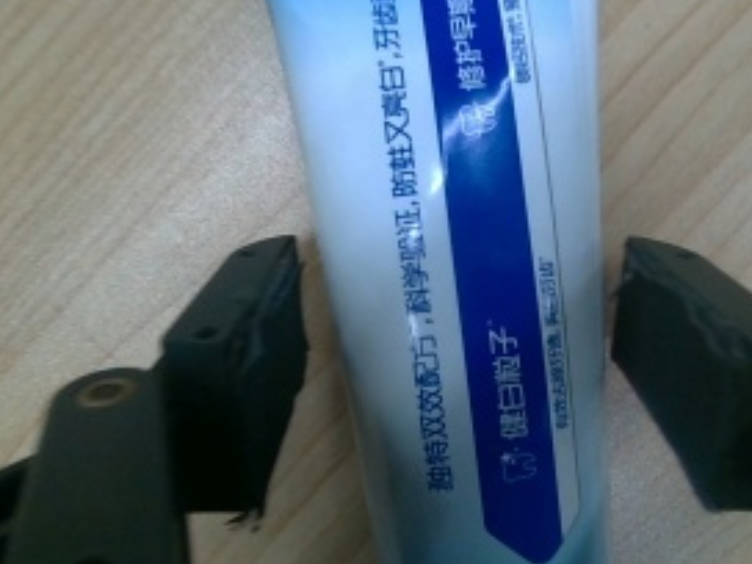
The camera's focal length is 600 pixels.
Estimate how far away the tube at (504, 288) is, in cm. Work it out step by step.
True span ≈ 3.6 cm
Edges: (329, 292), (600, 286)
Span in pixels = √((600 − 329)² + (292 − 286)²) = 271 px
Depth = focal length × true span ÷ span in pixels = 600 × 3.6 ÷ 271 = 8.0 cm
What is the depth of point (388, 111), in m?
0.079
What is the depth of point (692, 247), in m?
0.111
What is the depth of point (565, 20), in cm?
8.0
